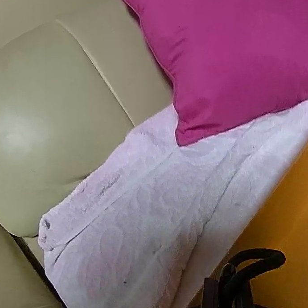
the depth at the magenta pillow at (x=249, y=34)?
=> 12.5 inches from the camera.
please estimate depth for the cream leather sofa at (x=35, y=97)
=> Looks like 13.8 inches.
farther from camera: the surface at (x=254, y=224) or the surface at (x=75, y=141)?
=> The surface at (x=75, y=141) is more distant.
